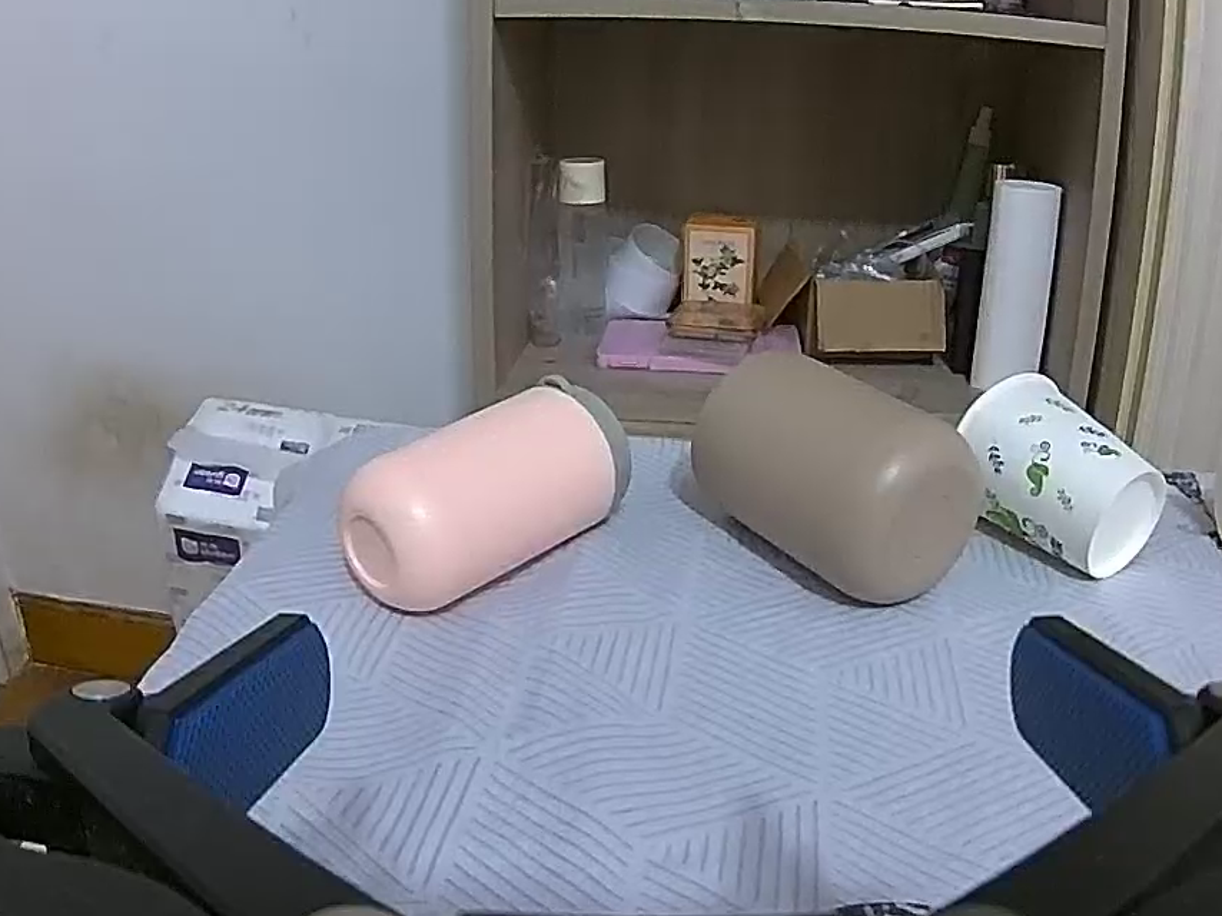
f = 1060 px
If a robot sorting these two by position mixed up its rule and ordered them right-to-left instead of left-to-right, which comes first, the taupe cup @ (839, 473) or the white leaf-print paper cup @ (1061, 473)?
the white leaf-print paper cup
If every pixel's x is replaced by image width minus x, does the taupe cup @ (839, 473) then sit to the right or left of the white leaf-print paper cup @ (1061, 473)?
right
